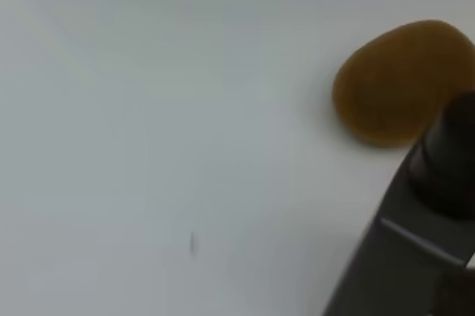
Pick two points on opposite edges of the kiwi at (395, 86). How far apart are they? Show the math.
Physical size ≈ 7.9 cm
Edges: (346, 129), (460, 31)
Size in the image = √((460 - 346)² + (129 - 31)²) = 150 px
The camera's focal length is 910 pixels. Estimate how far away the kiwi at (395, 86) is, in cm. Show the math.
Distance from the camera = focal length · physical size / size in the image = 910 · 7.9 / 150 = 47.9 cm
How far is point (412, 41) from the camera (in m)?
0.488
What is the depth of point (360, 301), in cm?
37.5
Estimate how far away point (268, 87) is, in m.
0.541
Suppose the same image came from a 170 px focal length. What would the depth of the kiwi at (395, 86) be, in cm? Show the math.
Distance from the camera = focal length · physical size / size in the image = 170 · 7.9 / 150 = 9.0 cm
